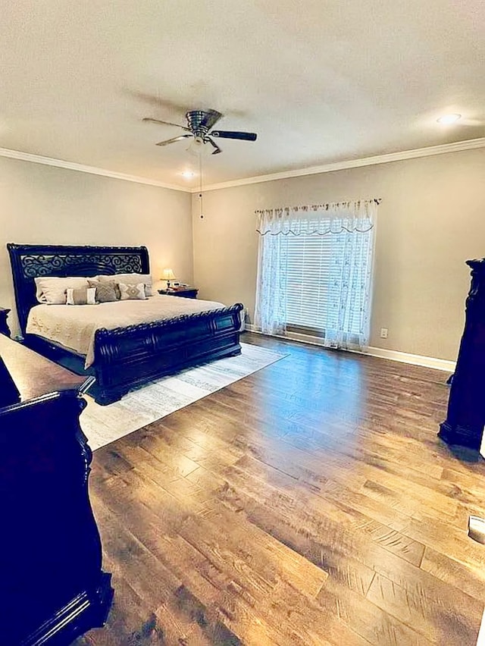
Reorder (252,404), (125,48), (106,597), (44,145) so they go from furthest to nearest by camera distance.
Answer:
(44,145) > (252,404) > (125,48) > (106,597)

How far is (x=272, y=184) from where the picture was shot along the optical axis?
5445 millimetres

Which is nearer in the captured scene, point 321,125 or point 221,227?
point 321,125

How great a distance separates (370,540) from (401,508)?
1.13 ft

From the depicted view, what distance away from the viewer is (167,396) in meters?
3.42

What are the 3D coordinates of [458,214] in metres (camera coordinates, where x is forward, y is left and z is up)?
(3.91, -2.52, 1.26)

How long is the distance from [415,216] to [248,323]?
10.3 feet

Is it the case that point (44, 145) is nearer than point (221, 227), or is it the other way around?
point (44, 145)

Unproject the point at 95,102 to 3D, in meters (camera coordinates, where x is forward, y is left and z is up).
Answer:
(2.81, 1.24, 1.85)

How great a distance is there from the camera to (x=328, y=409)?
3.18 meters

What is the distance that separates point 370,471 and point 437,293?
2.80 meters

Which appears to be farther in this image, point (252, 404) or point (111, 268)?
point (111, 268)

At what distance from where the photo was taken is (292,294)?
5449 millimetres

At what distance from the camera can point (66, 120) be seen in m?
3.19

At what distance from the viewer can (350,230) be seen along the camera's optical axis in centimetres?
467

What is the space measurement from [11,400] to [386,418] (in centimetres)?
290

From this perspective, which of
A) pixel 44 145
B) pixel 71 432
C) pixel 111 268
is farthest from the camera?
pixel 111 268

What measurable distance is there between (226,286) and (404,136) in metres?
3.70

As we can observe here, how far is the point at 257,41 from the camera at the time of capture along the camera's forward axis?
2000 millimetres

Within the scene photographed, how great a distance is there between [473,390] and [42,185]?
5445 millimetres

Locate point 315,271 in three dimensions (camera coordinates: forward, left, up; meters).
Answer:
(5.12, -1.12, 0.79)

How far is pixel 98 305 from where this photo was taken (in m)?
4.41

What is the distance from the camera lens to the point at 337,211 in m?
4.76
